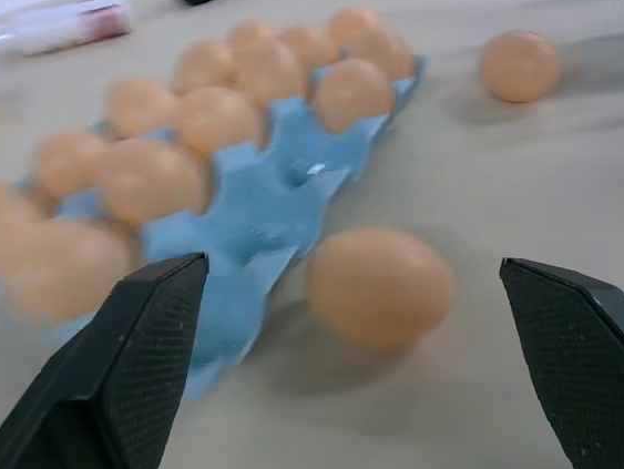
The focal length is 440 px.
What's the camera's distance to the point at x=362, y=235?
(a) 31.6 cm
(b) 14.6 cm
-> b
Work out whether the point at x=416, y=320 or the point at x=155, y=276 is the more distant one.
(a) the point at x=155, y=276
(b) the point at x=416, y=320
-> b
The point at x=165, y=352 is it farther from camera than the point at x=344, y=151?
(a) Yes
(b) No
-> b
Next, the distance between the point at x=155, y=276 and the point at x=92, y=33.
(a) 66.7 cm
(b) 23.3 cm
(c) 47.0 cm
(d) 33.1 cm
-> c
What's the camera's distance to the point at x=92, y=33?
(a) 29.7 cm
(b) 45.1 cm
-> b
